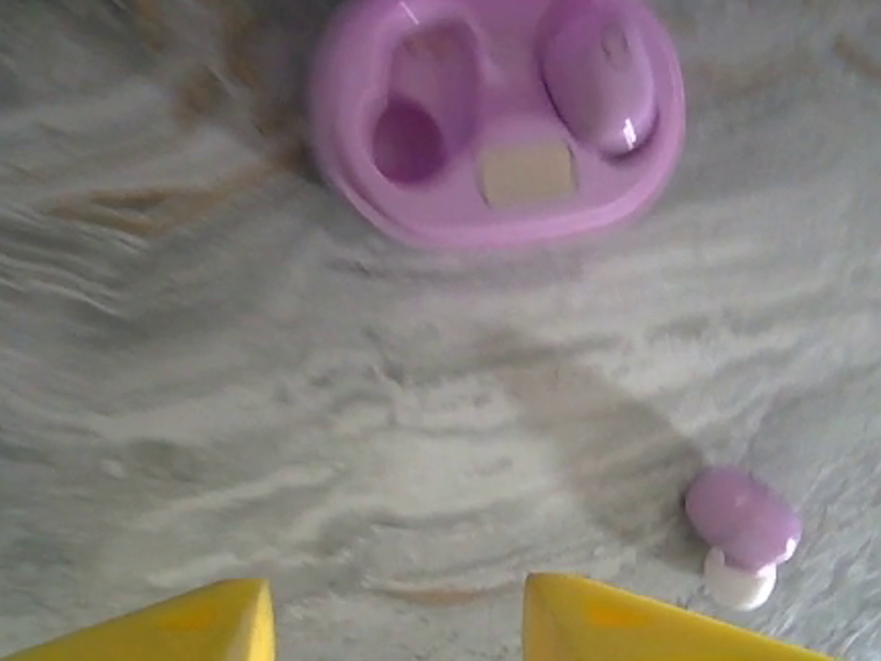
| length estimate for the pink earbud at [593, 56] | 2.1cm |
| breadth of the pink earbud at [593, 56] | 1.5cm |
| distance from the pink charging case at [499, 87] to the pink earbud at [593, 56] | 1.5cm |
